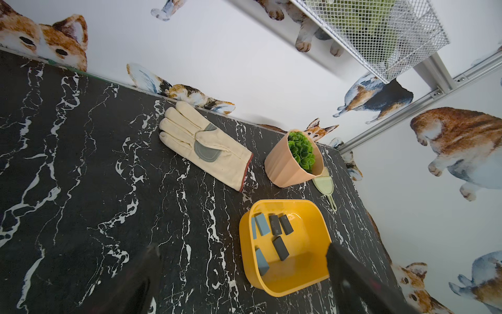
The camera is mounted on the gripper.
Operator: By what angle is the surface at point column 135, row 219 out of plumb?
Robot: 90°
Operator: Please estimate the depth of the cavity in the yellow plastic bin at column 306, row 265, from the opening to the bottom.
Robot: 6.2 cm
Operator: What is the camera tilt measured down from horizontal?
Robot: 44°
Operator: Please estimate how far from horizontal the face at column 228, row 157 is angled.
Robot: 4°
